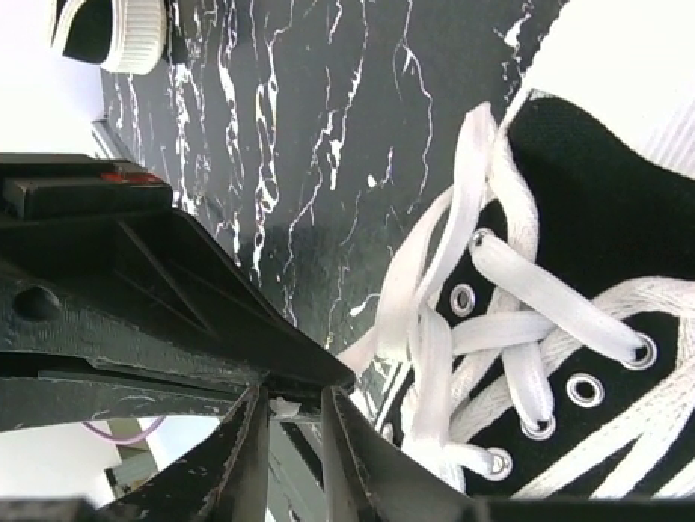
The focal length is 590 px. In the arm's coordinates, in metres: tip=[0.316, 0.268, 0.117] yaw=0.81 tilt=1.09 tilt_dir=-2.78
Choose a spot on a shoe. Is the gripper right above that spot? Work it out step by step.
Shoe: pixel (106, 5)
Going straight down, the gripper lands at: (395, 359)
Offset right in the picture ≈ -0.367 m
Offset up in the picture ≈ 0.092 m
Picture right, in the arm's axes = (cos(yaw), sin(yaw)) = (cos(0.81), sin(0.81)) = (0.689, 0.724)
Picture up, in the arm's axes = (-sin(yaw), cos(yaw)) = (-0.724, 0.689)
Move = offset right × picture right + offset up × picture up = -0.367 × (0.689, 0.724) + 0.092 × (-0.724, 0.689) = (-0.319, -0.202) m
Goal = tip + move = (0.316, 0.268) + (-0.319, -0.202) = (-0.003, 0.066) m
Length of the move = √((-0.319)² + (-0.202)²) = 0.378 m
Lined up (within 0.02 m)? 0.378 ≥ 0.02, so no
